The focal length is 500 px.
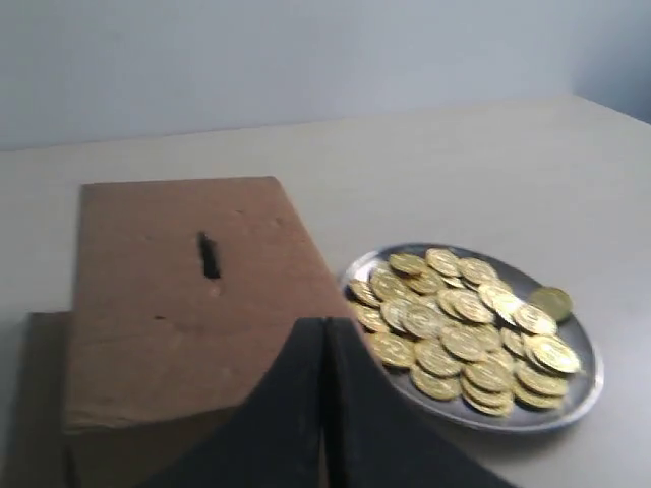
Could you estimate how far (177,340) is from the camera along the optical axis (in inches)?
8.93

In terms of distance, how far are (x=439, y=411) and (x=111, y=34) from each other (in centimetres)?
52.2

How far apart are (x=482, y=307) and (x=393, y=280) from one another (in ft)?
0.258

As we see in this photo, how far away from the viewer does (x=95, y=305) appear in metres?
0.240

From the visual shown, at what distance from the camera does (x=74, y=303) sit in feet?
0.788

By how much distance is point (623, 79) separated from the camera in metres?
1.131

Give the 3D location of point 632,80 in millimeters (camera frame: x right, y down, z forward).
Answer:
(704, -321, 1152)

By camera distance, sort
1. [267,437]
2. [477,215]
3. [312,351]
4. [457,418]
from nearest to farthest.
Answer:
1. [267,437]
2. [312,351]
3. [457,418]
4. [477,215]

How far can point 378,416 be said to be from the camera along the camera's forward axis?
0.076m

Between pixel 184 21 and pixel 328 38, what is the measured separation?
20.4 centimetres

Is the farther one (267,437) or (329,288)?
(329,288)

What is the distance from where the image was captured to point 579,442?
33.4cm

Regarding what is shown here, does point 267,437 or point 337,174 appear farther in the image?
point 337,174

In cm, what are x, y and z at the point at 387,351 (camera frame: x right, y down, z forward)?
(4.8, 9.6, 37.3)

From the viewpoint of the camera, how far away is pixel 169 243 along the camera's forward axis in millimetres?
287

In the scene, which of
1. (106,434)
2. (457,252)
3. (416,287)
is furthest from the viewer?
(457,252)

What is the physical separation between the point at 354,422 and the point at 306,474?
1.6cm

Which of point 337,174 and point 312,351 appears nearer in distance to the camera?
point 312,351

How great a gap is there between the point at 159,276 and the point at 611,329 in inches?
15.13

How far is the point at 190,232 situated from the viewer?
0.298m

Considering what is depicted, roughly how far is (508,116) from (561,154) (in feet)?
0.497

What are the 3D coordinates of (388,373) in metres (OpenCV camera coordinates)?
(0.047, 0.109, 0.360)

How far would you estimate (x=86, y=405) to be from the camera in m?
0.195
